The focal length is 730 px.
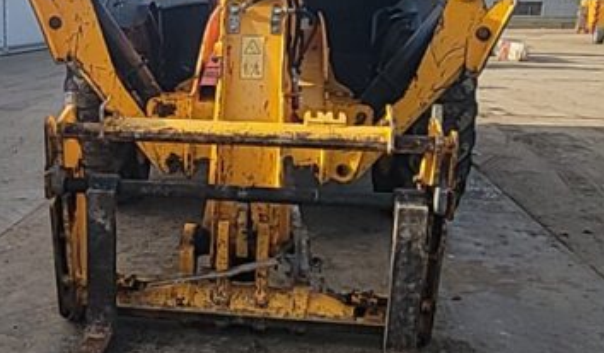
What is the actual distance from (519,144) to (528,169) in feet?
4.98

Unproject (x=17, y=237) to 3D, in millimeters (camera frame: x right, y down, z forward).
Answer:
(-1880, 410, 4640)

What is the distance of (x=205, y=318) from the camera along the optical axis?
3301mm

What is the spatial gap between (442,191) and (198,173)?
1850mm

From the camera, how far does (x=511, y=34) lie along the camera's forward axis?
40.8 meters

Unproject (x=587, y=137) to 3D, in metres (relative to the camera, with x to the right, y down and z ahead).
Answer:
(3.49, -0.50, 9.83)

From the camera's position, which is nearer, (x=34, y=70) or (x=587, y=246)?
(x=587, y=246)

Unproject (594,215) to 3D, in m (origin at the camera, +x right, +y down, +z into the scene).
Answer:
(2.23, 0.30, 6.15)

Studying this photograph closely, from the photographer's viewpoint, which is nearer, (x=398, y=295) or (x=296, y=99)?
(x=398, y=295)

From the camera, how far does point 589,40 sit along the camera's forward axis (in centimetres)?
3819

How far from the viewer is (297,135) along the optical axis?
310cm

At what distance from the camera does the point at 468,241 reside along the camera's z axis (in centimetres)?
523

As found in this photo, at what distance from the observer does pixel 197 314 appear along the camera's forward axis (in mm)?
3295

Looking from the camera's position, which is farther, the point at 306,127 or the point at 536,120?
the point at 536,120

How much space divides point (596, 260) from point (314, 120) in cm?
242

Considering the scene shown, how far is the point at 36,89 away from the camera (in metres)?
12.5

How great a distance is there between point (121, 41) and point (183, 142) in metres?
1.50

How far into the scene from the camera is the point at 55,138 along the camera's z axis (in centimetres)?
309

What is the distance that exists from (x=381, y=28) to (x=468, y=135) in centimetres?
136

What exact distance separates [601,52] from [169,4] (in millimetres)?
25836

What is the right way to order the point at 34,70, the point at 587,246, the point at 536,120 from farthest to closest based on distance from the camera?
the point at 34,70
the point at 536,120
the point at 587,246

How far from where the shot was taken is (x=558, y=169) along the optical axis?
7796 millimetres

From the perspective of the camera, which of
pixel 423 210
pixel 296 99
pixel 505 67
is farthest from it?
pixel 505 67
